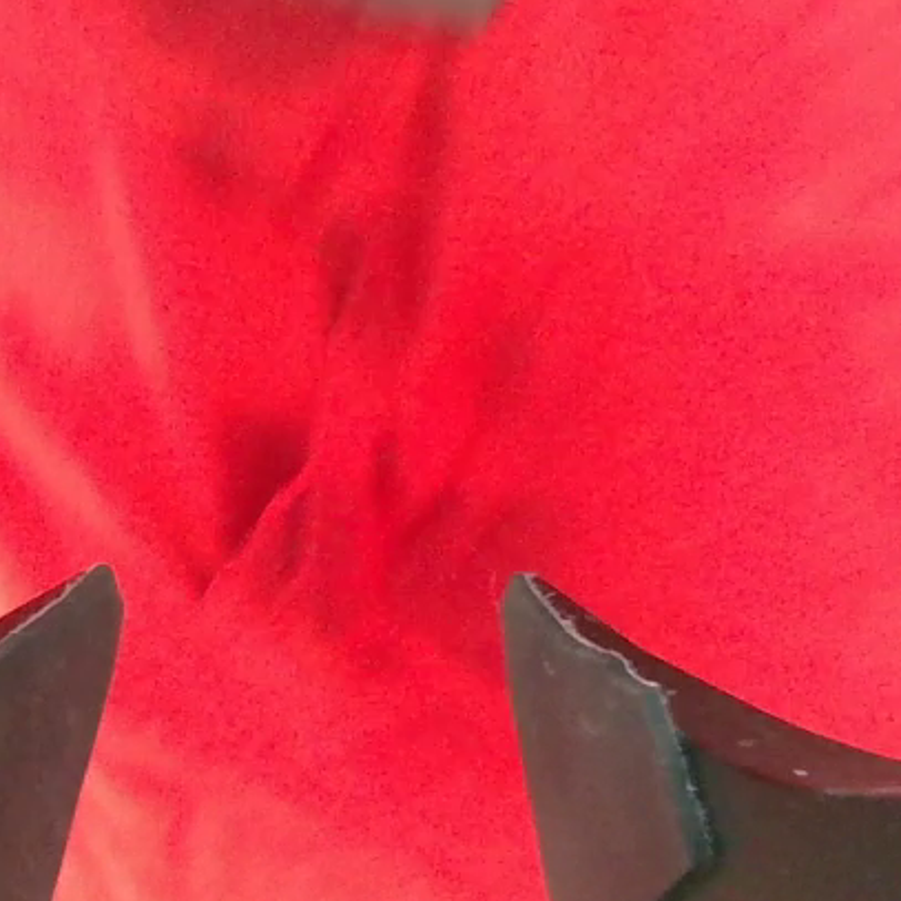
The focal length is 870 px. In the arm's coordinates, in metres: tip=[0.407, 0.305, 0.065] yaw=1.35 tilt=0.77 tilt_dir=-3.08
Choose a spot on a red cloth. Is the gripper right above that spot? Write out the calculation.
Red cloth: pixel (58, 262)
Going straight down, the gripper lands at: (373, 539)
Offset right in the picture ≈ -0.076 m
Offset up in the picture ≈ 0.062 m
Picture right, in the arm's axes = (cos(yaw), sin(yaw)) = (cos(1.35), sin(1.35)) = (0.219, 0.976)
Picture up, in the arm's axes = (-sin(yaw), cos(yaw)) = (-0.976, 0.219)
Move = offset right * picture right + offset up * picture up = -0.076 * (0.219, 0.976) + 0.062 * (-0.976, 0.219) = (-0.077, -0.061) m
Goal = tip + move = (0.407, 0.305) + (-0.077, -0.061) = (0.330, 0.244) m
Distance to move = sqrt((-0.077)^2 + (-0.061)^2) = 0.098 m
Lined up (within 0.02 m)? 0.098 >= 0.02, so no
